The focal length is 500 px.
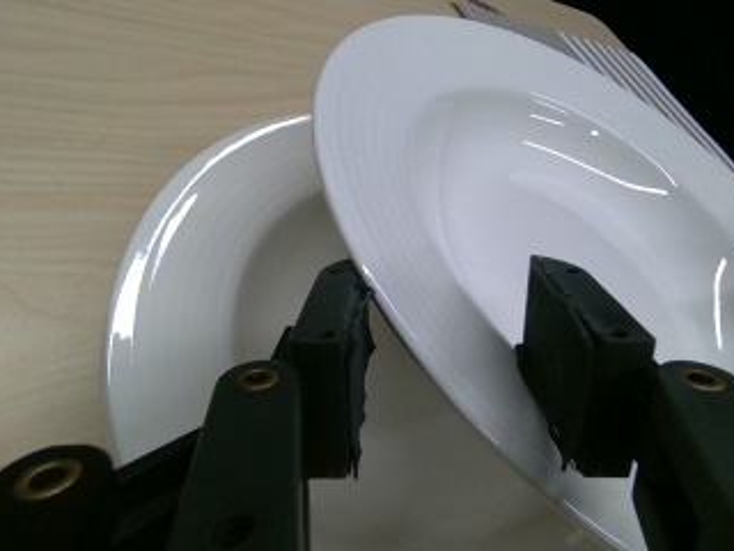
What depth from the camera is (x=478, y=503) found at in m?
0.17

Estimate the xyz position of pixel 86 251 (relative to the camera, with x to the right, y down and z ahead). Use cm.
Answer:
(-9.6, -0.8, 17.8)

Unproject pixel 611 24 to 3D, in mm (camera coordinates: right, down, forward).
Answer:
(337, -347, 656)

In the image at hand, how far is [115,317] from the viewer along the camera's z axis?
0.12 m

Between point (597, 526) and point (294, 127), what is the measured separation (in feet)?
0.52

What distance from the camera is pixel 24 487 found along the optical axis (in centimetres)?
5.8

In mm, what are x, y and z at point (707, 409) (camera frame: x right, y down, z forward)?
(43, 17, 60)

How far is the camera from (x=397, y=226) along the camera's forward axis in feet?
0.35

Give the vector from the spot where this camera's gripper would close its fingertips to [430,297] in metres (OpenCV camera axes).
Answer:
(-0.007, -0.002, -0.013)

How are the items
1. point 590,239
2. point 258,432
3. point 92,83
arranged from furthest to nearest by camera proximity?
point 92,83 > point 590,239 > point 258,432

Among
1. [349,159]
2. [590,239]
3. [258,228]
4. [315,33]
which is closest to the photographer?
[349,159]

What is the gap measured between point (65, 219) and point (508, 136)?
164 millimetres

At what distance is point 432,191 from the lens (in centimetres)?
15.8

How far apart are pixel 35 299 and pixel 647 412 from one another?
0.17 m

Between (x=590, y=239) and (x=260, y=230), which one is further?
(x=590, y=239)

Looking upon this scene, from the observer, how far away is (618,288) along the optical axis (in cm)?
18.2

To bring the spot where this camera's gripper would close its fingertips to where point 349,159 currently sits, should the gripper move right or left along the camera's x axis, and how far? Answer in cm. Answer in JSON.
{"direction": "left", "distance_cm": 2.3}

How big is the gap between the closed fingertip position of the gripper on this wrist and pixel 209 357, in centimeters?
6.5

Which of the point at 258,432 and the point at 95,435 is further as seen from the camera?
the point at 95,435

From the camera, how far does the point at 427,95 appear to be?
0.16 meters

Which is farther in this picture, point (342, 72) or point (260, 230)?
point (260, 230)

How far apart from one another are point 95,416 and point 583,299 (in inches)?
5.48

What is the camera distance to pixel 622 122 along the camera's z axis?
0.670 ft

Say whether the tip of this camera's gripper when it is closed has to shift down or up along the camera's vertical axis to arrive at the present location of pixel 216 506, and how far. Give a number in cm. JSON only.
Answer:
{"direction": "down", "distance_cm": 1.7}

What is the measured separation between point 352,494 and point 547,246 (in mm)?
108

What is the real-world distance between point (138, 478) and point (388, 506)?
109mm

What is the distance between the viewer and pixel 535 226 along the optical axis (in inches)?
7.14
